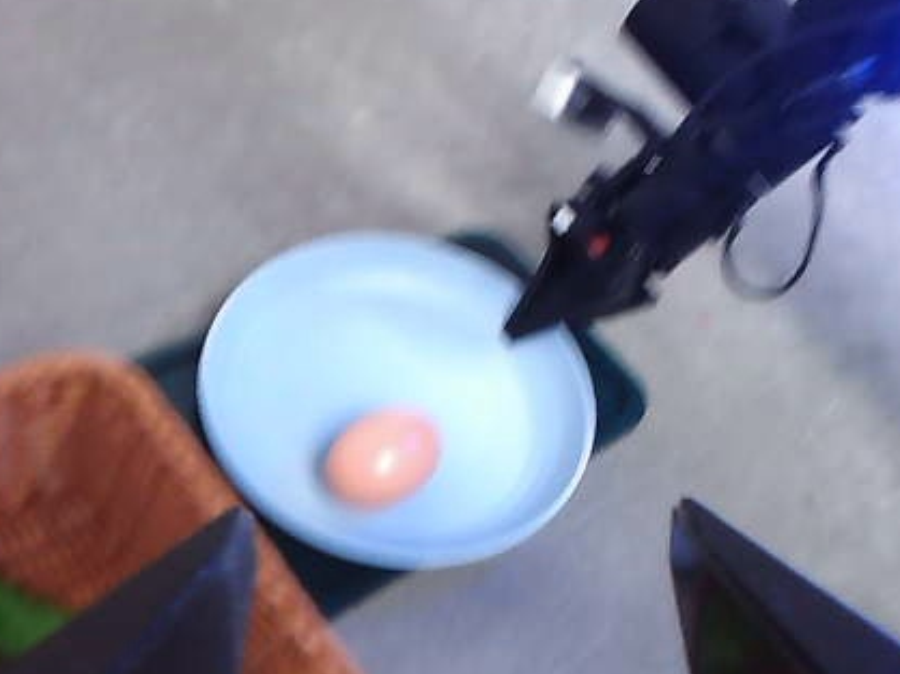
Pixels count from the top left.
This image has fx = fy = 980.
Is it a mistake to think the plate seen at (408, 317) is smaller in real life than the egg seen at (382, 459)?
yes

If only a small saucer is free to put one down on, which would fit on it less easily, the plate seen at (408, 317) or the egg seen at (382, 459)?
the plate

